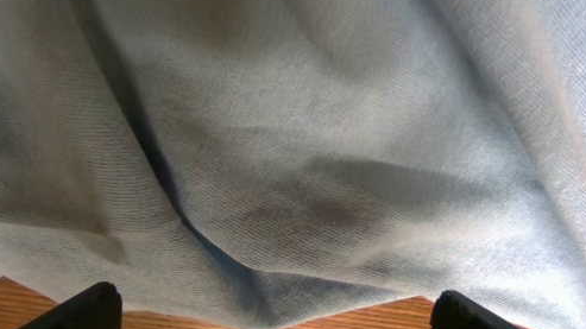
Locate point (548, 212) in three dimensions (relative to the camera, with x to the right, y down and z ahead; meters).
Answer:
(0.082, 0.015, 0.125)

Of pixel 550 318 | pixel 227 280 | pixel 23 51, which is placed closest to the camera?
pixel 23 51

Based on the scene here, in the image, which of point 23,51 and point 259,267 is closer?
point 23,51

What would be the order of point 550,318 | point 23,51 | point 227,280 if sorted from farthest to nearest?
1. point 550,318
2. point 227,280
3. point 23,51

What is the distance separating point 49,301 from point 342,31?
13.9 cm

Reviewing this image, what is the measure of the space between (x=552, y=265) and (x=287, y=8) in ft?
0.416

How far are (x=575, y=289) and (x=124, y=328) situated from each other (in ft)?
0.560

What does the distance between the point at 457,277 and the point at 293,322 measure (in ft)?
0.199

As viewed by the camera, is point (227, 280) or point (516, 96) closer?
point (516, 96)

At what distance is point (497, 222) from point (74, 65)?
0.436ft

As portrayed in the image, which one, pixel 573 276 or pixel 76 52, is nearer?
pixel 76 52

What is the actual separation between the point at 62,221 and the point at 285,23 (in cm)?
8.6

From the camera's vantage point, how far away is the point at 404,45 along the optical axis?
0.097 meters

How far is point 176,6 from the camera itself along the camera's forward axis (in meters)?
0.089

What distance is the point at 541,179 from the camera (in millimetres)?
119

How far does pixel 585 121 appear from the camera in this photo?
0.110 meters

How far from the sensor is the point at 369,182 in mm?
117

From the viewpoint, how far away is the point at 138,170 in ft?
0.348

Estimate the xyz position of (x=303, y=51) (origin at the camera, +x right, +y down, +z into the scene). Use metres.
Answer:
(0.003, -0.028, 0.097)

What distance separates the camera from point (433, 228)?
0.127 meters

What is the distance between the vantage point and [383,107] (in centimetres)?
10.5

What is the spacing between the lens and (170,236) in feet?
0.383

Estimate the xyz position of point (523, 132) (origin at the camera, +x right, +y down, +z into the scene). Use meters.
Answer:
(0.065, -0.009, 0.111)
